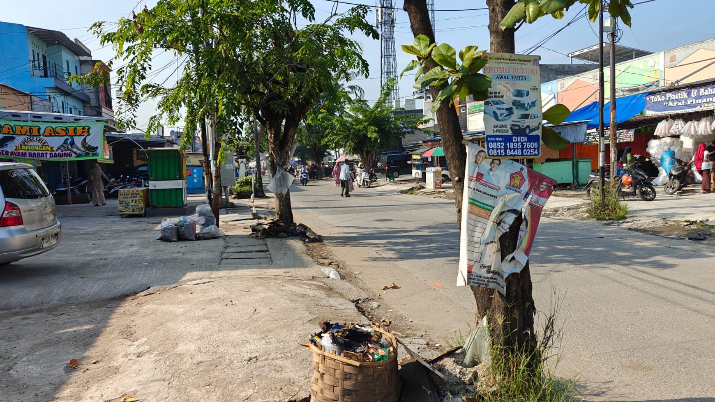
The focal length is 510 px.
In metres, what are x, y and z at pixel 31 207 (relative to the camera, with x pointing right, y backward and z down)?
(-4.78, -7.42, 0.09)

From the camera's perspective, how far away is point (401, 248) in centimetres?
1023

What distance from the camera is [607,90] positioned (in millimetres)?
23469

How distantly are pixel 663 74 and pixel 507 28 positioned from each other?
68.4 ft

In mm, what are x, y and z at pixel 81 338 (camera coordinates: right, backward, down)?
(-2656, -4883, 1323)

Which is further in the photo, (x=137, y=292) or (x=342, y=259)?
(x=342, y=259)

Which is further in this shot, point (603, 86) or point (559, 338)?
point (603, 86)

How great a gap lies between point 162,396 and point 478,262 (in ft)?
7.87

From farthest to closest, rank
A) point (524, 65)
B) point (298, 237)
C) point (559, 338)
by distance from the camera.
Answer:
point (298, 237)
point (559, 338)
point (524, 65)

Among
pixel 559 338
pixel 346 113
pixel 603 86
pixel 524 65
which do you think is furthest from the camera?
pixel 346 113

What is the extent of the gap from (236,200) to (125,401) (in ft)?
68.7

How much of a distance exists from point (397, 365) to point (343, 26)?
9100 mm

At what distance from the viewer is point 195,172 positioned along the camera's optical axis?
27250 millimetres

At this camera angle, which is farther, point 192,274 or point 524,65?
point 192,274

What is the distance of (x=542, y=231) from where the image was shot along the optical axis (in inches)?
448

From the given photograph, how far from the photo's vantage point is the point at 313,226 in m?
14.2

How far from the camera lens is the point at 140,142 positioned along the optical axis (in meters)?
29.3

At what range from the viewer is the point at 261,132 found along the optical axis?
45.5ft

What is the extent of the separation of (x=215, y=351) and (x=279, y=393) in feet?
3.34

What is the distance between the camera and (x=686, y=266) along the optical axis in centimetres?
749

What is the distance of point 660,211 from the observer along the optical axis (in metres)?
12.9

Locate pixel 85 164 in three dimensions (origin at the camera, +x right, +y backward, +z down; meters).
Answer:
(-14.45, -26.88, -1.96)

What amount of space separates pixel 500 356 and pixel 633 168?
47.7 feet
